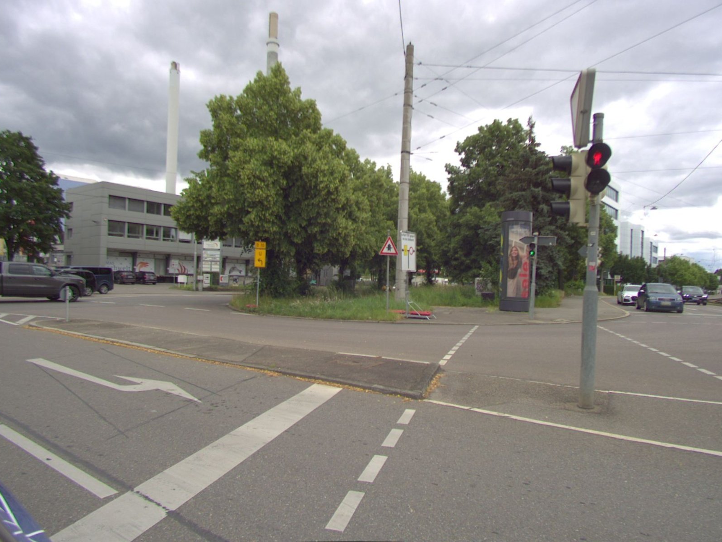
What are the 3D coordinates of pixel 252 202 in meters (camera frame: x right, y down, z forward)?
(-5.55, -3.38, 22.80)

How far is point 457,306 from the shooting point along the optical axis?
2829 centimetres

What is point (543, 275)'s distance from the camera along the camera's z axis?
27.3 m

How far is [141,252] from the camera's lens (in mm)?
60931

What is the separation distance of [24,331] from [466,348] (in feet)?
39.8

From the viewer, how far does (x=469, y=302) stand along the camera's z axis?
97.0ft

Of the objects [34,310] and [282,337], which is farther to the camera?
[34,310]

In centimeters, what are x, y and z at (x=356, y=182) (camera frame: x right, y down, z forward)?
(-41, -829, 4334)

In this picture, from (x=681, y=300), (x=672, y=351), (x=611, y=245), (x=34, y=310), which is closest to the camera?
(x=672, y=351)

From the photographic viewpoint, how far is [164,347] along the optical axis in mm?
9720

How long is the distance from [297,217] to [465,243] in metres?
18.5

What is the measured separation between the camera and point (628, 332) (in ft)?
47.4

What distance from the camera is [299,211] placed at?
24.6 meters

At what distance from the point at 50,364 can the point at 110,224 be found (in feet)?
192

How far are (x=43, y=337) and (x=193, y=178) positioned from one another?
17210mm

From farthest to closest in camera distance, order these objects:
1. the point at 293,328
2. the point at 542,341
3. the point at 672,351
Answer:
the point at 293,328 → the point at 542,341 → the point at 672,351

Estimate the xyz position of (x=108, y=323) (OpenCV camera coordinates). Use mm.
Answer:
(-8611, 1731, 15250)

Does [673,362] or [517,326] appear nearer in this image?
[673,362]

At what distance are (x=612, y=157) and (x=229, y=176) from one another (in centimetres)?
2133

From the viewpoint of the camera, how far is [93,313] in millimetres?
18863

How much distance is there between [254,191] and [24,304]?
12704 millimetres

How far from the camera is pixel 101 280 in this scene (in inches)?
1288

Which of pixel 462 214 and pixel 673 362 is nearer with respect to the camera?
pixel 673 362
